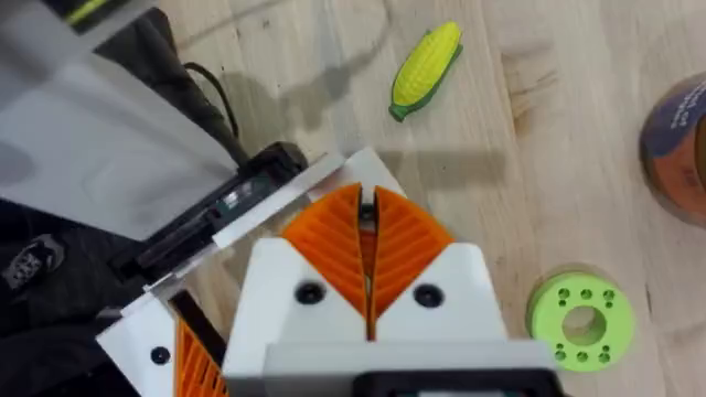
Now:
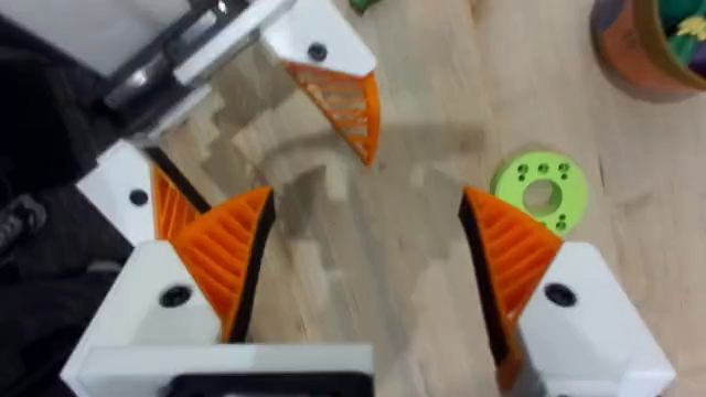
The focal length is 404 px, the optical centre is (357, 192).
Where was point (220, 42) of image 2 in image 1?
[265, 207]
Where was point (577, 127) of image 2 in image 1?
[623, 249]
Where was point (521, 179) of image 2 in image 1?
[562, 304]
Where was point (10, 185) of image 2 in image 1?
[31, 224]
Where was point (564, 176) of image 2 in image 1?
[609, 304]
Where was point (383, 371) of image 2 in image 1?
out of view
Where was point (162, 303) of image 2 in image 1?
on the gripper
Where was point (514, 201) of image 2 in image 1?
[554, 327]
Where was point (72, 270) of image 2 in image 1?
[81, 315]
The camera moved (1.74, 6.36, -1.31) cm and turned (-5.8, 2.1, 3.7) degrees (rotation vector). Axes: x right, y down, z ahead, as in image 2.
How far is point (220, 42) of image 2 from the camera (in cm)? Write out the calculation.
Same point in image 1: (265, 207)
Lens distortion: small
Without the rotation = (265, 207) rotated by (5.8, -2.1, -3.7) degrees = (249, 172)
Shift in y = 172 − 42 = 130 px
Pixels from centre = 172 − 192 = -20 px
Depth = (focal length × move down − pixels from centre × move ahead) / shift = (404 × 6.36 − (-20) × (-1.31)) / 130 = (2569.44 − 26.2) / 130 = 2543.24 / 130 = 19.6 cm
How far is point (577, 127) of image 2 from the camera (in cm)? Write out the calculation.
Same point in image 1: (623, 249)
Lens distortion: small
Without the rotation = (623, 249) rotated by (5.8, -2.1, -3.7) degrees = (602, 191)
Shift in y = 191 − 127 = 64 px
Pixels from centre = 191 − 192 = -1 px
Depth = (focal length × move down − pixels from centre × move ahead) / shift = (404 × 6.36 − (-1) × (-1.31)) / 64 = (2569.44 − 1.31) / 64 = 2568.13 / 64 = 40.1 cm
